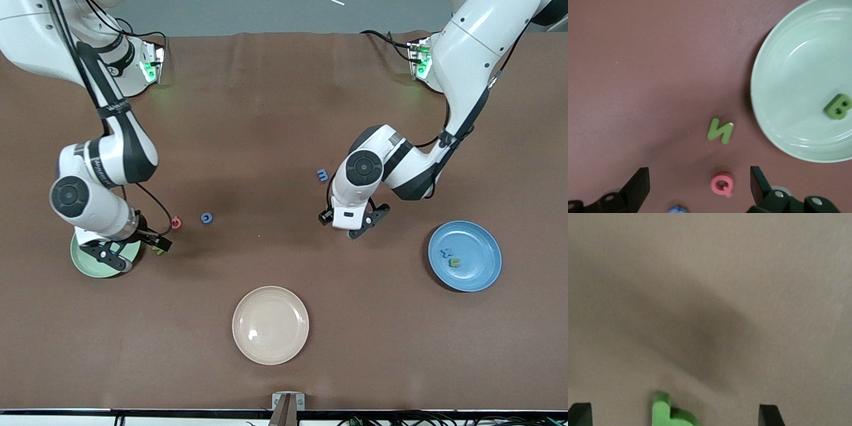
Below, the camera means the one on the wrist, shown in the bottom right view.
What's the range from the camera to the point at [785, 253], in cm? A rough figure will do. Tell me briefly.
The camera is separated from the point at [785, 253] by 16 centimetres.
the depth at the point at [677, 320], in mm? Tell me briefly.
In camera coordinates, the point at [677, 320] has a depth of 175 millimetres.
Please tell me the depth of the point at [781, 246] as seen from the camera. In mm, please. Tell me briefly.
The point at [781, 246] appears at a camera distance of 163 millimetres.
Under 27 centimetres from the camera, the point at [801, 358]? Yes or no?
Yes
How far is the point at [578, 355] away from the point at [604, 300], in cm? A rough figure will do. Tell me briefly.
Straight-line distance, the point at [578, 355] to the point at [604, 300]: 3 centimetres.
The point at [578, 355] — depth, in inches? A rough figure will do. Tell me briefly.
The point at [578, 355] lies at roughly 7 inches from the camera.
